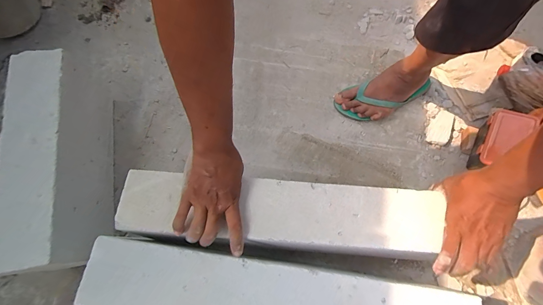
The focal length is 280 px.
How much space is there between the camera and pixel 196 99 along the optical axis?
1.092 feet

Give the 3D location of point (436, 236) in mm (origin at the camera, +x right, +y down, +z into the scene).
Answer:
(261, 132, 442)

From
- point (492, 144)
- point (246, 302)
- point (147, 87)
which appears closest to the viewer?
point (246, 302)

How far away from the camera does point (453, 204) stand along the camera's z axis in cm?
43.7

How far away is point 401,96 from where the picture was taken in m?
0.684

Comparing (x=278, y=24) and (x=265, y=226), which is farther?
(x=278, y=24)

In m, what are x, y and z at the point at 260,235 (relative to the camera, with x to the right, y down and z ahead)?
(-0.017, 0.129, 0.442)

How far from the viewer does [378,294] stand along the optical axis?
42.7 centimetres

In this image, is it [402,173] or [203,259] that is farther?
[402,173]

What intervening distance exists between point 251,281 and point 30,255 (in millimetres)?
342

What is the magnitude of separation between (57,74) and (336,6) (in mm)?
762

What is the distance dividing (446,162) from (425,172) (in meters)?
0.063

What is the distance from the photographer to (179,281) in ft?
1.416

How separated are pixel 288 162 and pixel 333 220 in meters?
0.265

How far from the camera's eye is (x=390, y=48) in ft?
2.671

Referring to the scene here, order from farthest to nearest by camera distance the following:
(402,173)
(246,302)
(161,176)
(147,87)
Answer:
1. (147,87)
2. (402,173)
3. (161,176)
4. (246,302)

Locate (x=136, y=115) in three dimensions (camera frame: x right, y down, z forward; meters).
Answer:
(-0.359, -0.100, 0.755)

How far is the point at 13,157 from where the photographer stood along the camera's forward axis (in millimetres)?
505

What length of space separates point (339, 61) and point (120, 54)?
646mm

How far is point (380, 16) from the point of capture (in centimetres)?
84.8

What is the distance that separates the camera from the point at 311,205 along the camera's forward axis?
0.465 meters

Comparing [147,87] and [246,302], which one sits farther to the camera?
[147,87]

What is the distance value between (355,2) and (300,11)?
0.580ft
